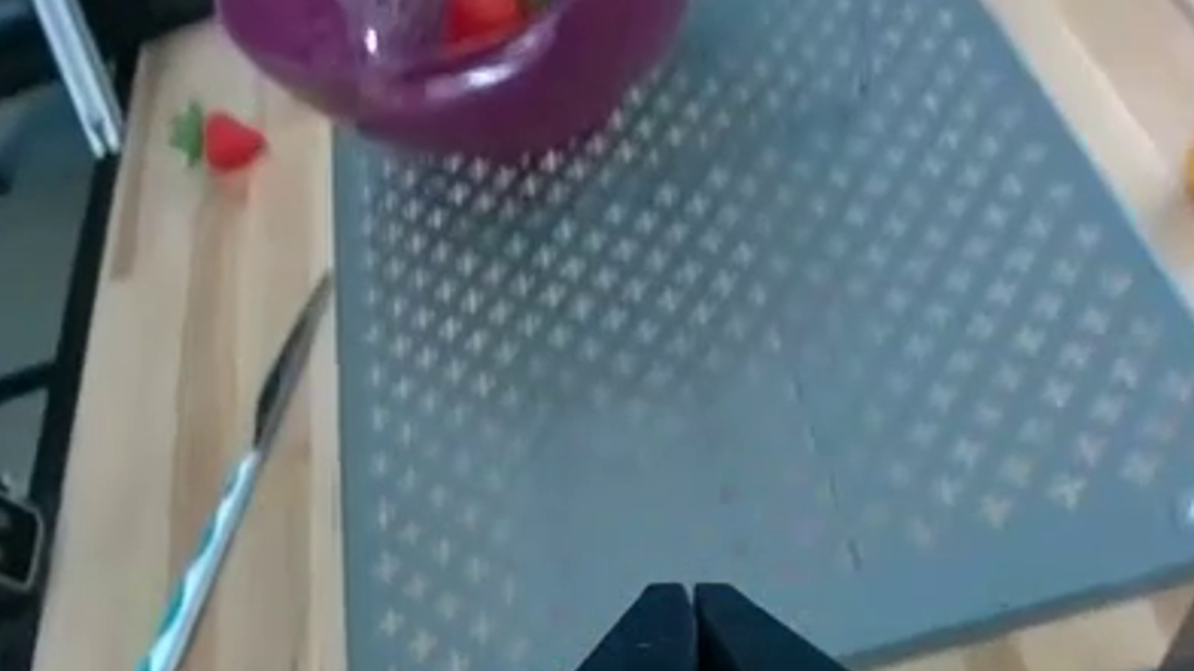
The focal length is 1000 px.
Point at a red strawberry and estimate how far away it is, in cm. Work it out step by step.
Location: (217, 138)
Endpoints: (175, 129), (259, 153)
Span in pixels = sqrt((259 - 175)^2 + (153 - 129)^2) = 87 px
True span ≈ 4.9 cm
Distance from the camera = focal length * true span / span in pixels = 1000 * 4.9 / 87 = 56.3 cm
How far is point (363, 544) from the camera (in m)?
0.260
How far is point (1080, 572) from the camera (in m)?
0.205
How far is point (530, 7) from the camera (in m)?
0.316
